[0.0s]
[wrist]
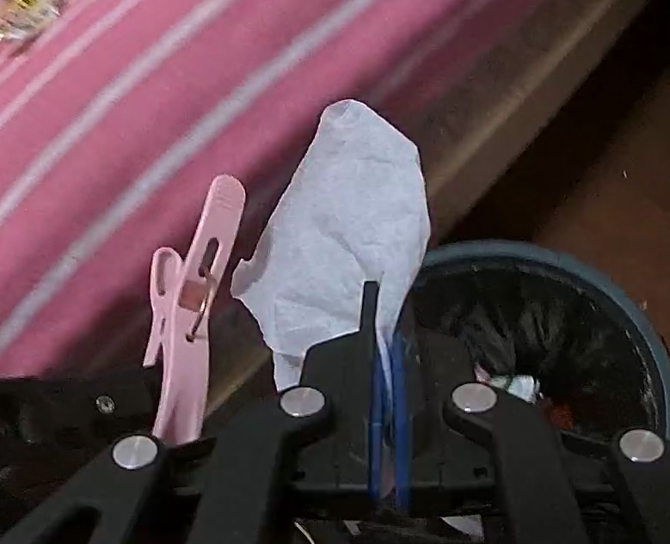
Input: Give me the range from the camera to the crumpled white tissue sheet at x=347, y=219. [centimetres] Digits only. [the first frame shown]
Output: 14.5
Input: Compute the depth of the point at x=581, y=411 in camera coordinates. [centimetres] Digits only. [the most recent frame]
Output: 47.9
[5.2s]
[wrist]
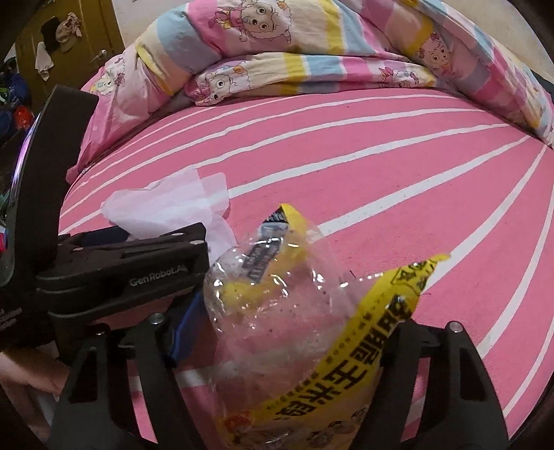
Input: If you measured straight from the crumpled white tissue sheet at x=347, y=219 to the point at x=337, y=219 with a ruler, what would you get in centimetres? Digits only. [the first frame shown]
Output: 0.3
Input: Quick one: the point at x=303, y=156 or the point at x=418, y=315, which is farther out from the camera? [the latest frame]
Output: point at x=303, y=156
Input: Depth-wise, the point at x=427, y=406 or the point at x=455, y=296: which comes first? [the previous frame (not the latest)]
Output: point at x=427, y=406
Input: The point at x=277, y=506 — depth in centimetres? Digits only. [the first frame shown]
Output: 6.5
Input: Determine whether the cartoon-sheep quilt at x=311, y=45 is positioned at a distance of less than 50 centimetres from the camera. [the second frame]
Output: Yes
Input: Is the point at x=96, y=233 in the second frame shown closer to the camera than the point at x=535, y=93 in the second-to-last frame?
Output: Yes
